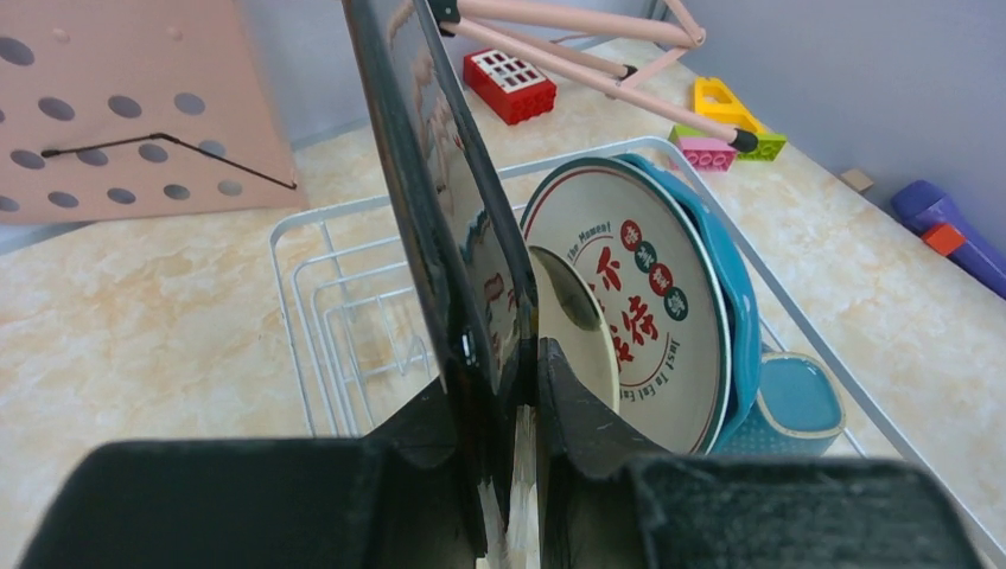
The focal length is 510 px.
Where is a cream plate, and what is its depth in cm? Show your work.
Location: (602, 216)
Opposite edges: (570, 162), (718, 431)
Apparent size = √((718 - 570)² + (431 - 162)²) = 307 px
True size ≈ 17.0 cm
Depth = focal length × true size / apparent size = 510 × 17.0 / 307 = 28.2 cm
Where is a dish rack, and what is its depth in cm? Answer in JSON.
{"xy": [364, 362], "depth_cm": 39.9}
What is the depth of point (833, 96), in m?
0.610
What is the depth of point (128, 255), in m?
0.430
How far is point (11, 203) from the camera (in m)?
0.414
